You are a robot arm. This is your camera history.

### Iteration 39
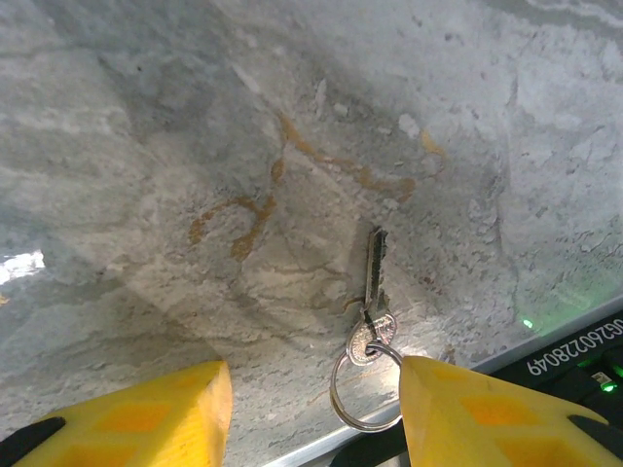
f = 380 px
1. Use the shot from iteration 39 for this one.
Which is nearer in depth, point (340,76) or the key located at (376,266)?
point (340,76)
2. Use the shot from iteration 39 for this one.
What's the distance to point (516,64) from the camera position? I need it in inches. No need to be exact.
approximately 3 inches

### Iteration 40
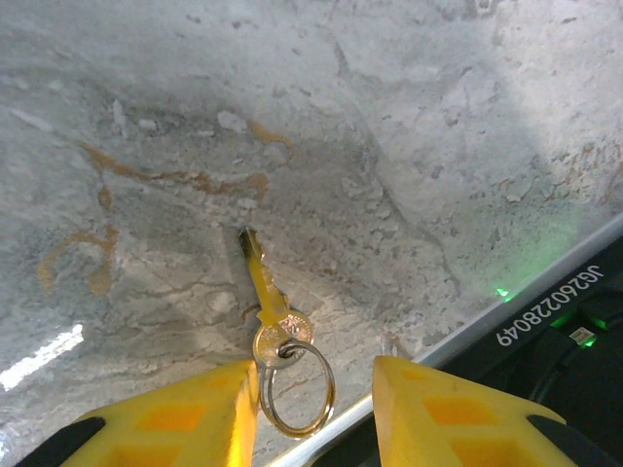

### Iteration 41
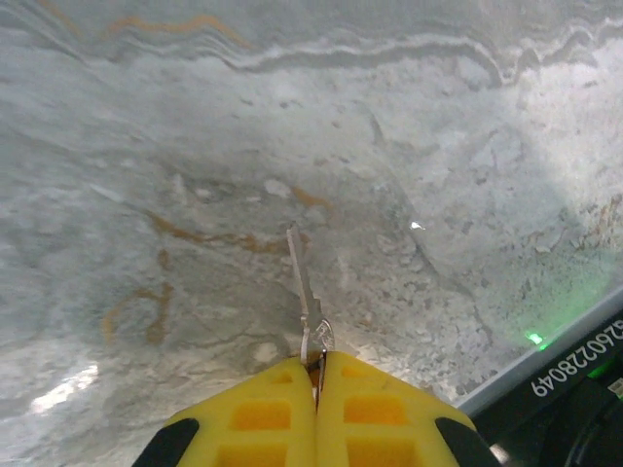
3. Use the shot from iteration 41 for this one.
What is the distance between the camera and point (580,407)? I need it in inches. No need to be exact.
approximately 5 inches
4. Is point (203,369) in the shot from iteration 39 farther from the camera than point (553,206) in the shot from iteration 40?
no
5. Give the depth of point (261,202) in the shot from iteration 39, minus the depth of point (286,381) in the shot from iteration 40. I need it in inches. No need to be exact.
-1 inch
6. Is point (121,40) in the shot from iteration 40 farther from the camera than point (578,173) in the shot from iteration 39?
no
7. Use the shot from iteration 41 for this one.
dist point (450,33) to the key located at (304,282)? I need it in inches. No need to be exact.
approximately 3 inches
